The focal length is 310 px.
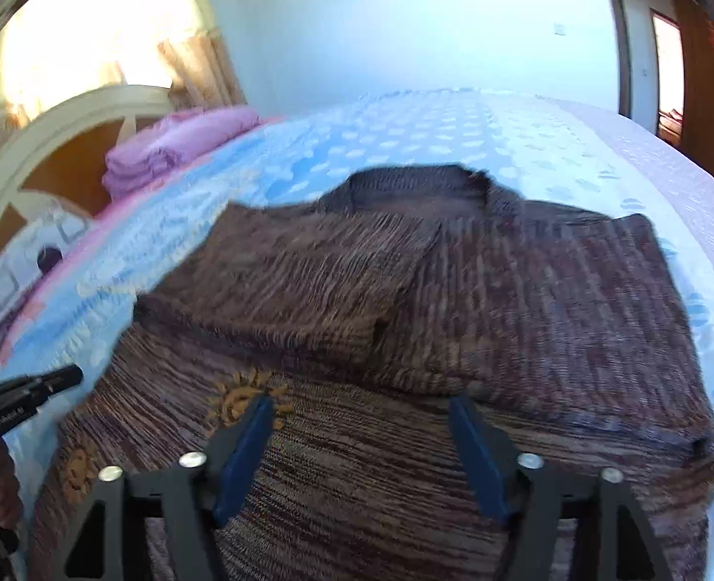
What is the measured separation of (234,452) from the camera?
7.1cm

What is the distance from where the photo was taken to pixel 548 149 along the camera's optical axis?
333 mm

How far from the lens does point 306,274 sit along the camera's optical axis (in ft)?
0.68

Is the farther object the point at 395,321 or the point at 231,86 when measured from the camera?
the point at 231,86

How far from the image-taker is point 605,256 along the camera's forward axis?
157 mm

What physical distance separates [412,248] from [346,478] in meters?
0.14

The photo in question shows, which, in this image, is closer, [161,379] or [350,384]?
[350,384]

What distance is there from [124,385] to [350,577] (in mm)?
197

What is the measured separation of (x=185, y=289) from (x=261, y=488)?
0.19 metres

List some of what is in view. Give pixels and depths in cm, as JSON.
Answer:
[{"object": "small brown sweater", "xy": [456, 293], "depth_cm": 16.4}]

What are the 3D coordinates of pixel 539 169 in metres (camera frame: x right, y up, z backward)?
(0.201, 0.140, -0.281)

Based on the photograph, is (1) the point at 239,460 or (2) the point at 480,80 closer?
(1) the point at 239,460

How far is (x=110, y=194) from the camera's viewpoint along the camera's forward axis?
895mm

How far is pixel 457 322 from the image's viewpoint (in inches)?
5.84

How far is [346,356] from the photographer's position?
0.461 ft

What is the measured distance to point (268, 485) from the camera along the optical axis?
0.342 feet

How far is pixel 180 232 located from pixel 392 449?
38.4 cm

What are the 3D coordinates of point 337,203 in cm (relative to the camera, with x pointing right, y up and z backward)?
(-1.8, 8.1, -27.9)
